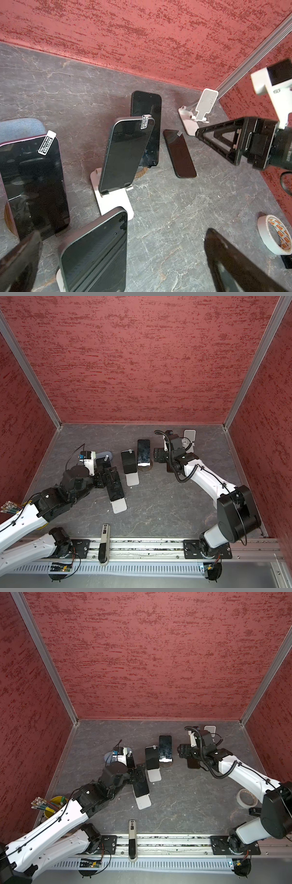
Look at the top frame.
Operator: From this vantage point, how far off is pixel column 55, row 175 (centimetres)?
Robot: 21.4 centimetres.
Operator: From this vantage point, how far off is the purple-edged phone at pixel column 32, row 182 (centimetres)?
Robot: 19.3 centimetres.
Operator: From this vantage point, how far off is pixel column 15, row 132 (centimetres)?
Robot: 27.1 centimetres.
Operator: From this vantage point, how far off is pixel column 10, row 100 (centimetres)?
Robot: 32.7 centimetres.
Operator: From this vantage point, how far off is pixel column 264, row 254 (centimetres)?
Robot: 47.8 centimetres.
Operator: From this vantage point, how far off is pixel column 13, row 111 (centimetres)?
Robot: 31.8 centimetres.
